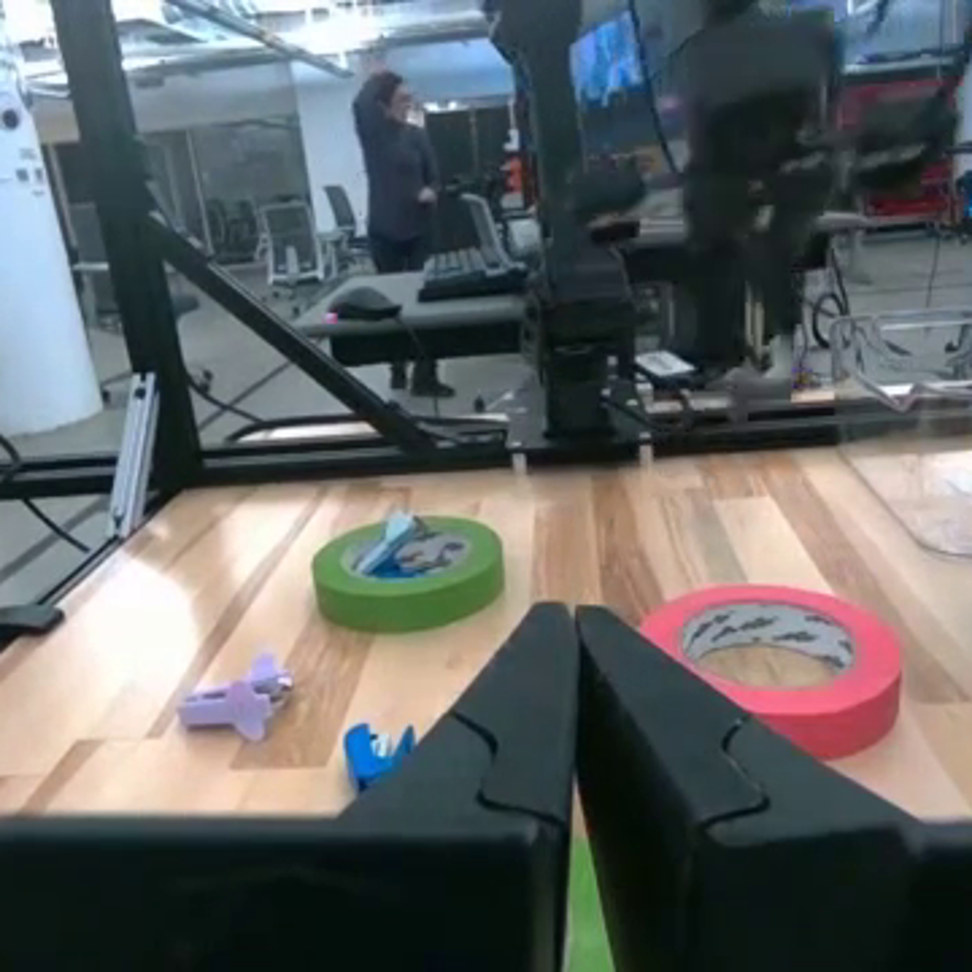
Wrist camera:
(1) Does the green tape roll lie closer than 70 cm to the tips of the claw?
Solution: Yes.
